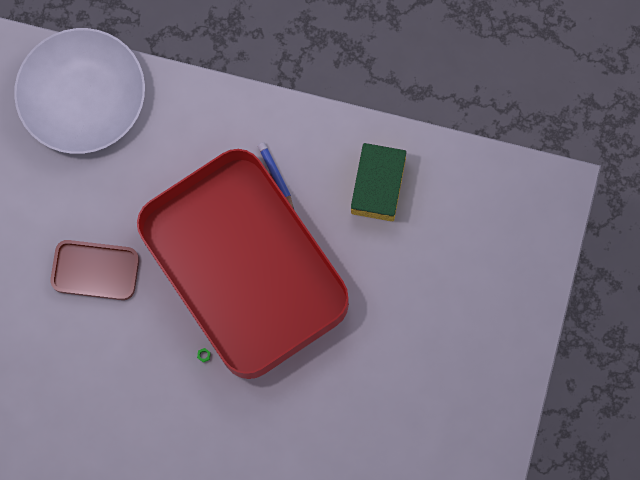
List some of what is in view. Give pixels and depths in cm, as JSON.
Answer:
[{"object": "bin", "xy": [243, 263], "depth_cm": 229.7}, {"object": "tray", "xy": [94, 270], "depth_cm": 230.0}]

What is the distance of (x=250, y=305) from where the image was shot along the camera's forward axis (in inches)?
89.95

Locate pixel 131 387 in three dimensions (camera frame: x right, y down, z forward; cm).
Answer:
(-24.5, 19.2, 226.9)

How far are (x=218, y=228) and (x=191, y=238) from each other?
38 millimetres

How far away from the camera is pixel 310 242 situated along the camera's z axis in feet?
7.539

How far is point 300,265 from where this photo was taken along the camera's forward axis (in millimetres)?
2294

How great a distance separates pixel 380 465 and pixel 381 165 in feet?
1.280

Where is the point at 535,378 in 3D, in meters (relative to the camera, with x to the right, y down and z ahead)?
(0.279, 0.179, 2.257)

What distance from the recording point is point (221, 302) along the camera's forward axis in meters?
2.286

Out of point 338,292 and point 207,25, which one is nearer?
point 338,292

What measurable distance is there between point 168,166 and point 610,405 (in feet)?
3.705

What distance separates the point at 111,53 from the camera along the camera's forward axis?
7.706 ft

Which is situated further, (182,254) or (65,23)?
(65,23)

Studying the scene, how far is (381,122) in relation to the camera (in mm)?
2336

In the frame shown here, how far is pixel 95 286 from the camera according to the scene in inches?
90.38

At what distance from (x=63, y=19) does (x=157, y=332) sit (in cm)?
117.3

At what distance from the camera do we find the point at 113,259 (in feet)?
7.555
